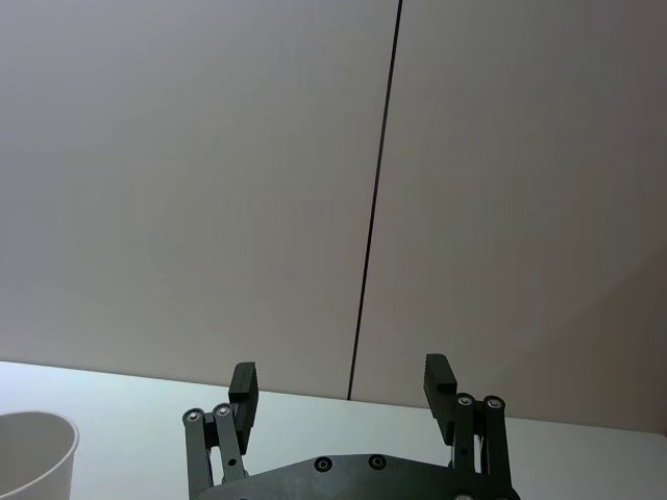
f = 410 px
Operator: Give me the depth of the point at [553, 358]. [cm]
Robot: 52.2 cm
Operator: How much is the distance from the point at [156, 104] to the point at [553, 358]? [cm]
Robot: 57.4 cm
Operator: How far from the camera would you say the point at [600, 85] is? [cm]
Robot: 43.6 cm
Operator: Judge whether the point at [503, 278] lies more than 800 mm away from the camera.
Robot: No
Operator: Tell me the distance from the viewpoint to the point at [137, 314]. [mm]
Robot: 526 mm
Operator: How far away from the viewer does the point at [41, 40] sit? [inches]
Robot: 17.7 in
